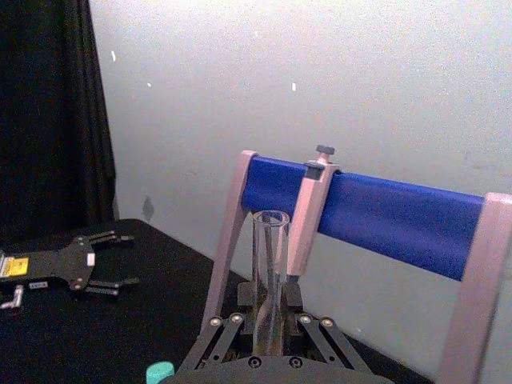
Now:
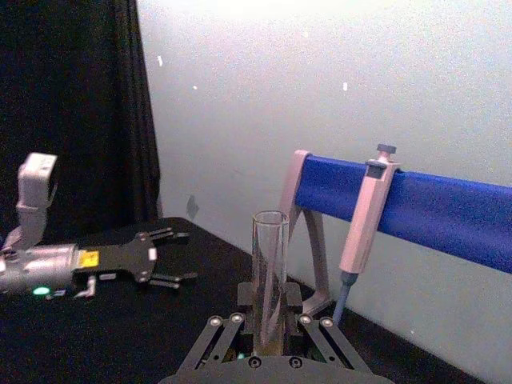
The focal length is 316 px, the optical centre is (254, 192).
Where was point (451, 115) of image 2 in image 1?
[391, 117]
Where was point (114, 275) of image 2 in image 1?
[46, 283]
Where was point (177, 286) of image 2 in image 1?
[115, 292]
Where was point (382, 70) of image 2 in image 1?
[328, 71]
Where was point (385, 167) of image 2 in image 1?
[323, 168]
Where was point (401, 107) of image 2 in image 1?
[346, 108]
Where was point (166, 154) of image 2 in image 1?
[121, 153]
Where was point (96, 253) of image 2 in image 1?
[26, 260]
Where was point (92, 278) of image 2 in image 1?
[19, 288]
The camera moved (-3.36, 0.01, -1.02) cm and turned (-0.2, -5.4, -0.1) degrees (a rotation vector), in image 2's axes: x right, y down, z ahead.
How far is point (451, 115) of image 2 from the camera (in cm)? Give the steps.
Match in image 1: (391, 117)
Lens distortion: small
Corrected for the turn = (391, 117) rotated by (0.2, 5.4, 0.1) degrees = (428, 113)
Shift in x = 428 - 451 = -23 px
Pixels from centre = 428 - 254 = 174 px
Depth = (focal length * move right - pixels from centre * move ahead) / shift = (316 * (-3.36) - 174 * (-1.02)) / (-23) = (-1061.76 - (-177.48)) / (-23) = -884.28 / (-23) = 38.4 cm
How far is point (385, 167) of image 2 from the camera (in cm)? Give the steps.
Match in image 1: (323, 168)
Lens distortion: small
Corrected for the turn = (323, 168) rotated by (0.2, 5.4, 0.1) degrees = (355, 166)
Shift in x = 355 - 385 = -30 px
Pixels from centre = 355 - 254 = 101 px
Depth = (focal length * move right - pixels from centre * move ahead) / shift = (316 * (-3.36) - 101 * (-1.02)) / (-30) = (-1061.76 - (-103.02)) / (-30) = -958.74 / (-30) = 32.0 cm
